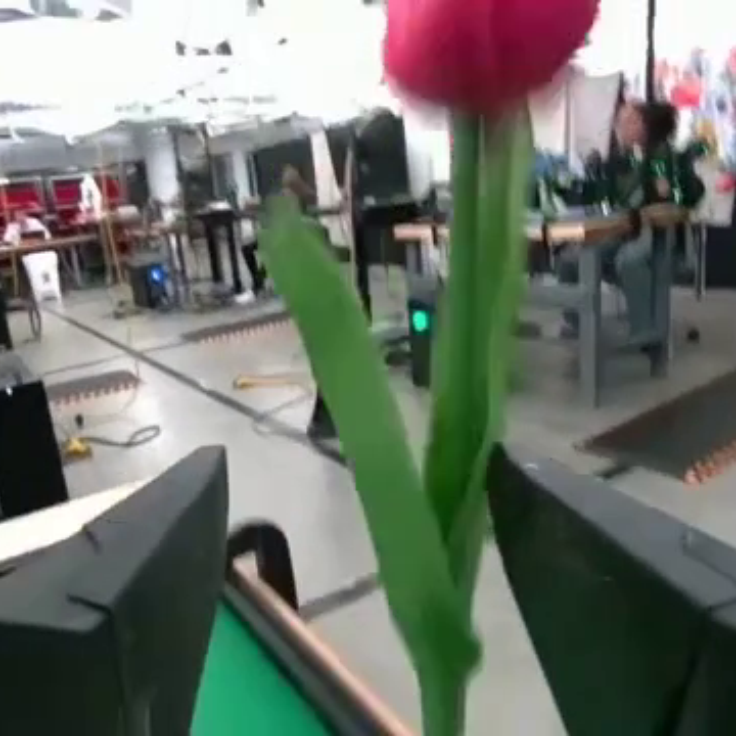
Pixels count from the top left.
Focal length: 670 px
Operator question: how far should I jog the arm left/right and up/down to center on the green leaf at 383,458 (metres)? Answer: 0.004 meters to the right; 0.006 meters up
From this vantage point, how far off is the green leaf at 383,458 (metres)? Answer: approximately 0.101 meters
